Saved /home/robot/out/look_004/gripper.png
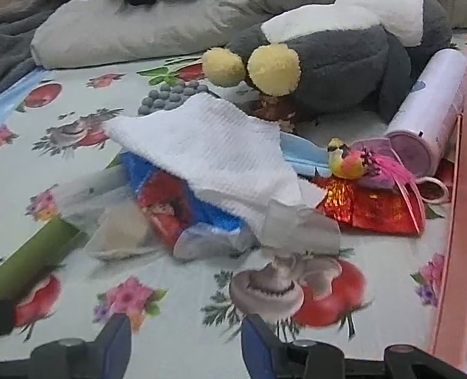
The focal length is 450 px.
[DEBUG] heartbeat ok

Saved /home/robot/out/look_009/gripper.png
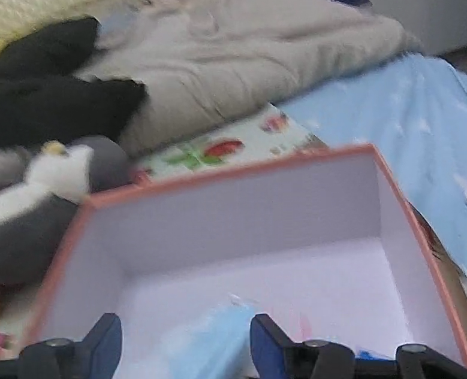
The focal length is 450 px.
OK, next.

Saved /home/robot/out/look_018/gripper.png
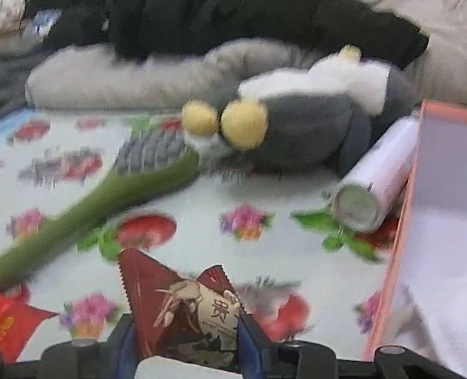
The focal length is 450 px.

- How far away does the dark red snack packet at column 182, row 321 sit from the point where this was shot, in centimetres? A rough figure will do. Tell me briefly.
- 14 cm.
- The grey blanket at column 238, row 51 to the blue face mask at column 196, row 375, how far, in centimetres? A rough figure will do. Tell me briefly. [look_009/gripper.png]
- Approximately 74 cm.
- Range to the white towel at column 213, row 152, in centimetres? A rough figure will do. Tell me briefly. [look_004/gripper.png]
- Somewhere near 37 cm.
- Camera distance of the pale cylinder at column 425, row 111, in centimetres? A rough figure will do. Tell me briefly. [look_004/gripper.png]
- 38 cm or so.
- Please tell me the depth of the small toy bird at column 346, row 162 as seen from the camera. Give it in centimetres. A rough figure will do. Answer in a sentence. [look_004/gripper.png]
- The camera is 38 cm from the small toy bird at column 346, row 162.
